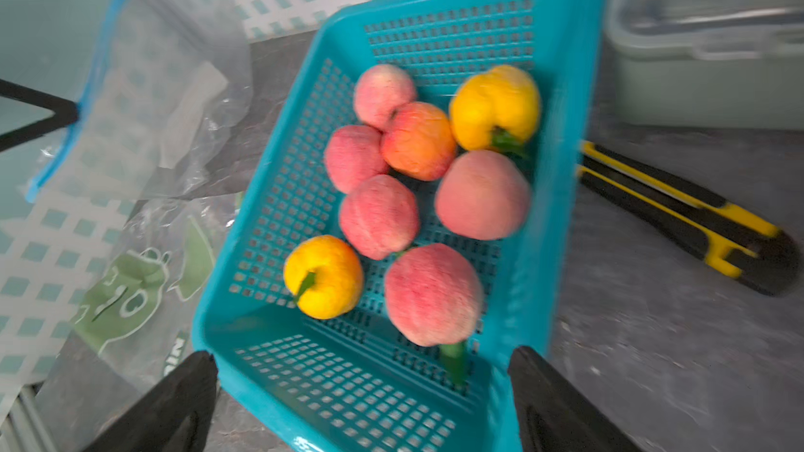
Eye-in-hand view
**Does the large peach seen at [433, 291] appear on the left or right relative to the tool tip?**
Right, I think.

**What's the approach-axis offset to the teal basket seen at [353, 393] from the fingertips?**
0.092 meters forward.

**Tell me the sideways offset of the teal basket seen at [353, 393] relative to the end effector.**
0.007 meters left, roughly.

